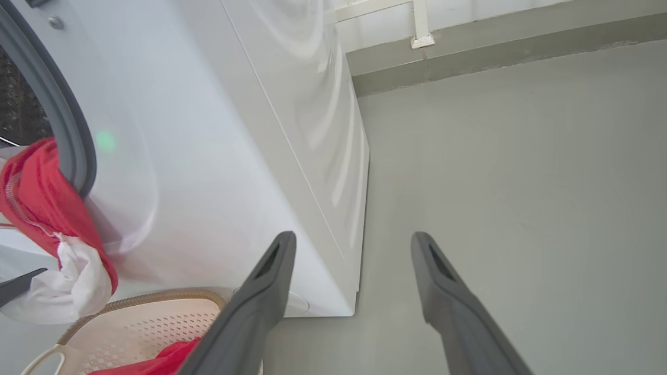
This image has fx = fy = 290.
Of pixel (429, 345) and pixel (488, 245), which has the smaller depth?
pixel (429, 345)
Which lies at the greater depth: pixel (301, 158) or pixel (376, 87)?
pixel (376, 87)
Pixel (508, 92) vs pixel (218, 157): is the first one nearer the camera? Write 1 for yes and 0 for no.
0
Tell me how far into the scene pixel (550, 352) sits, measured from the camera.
31.7 centimeters
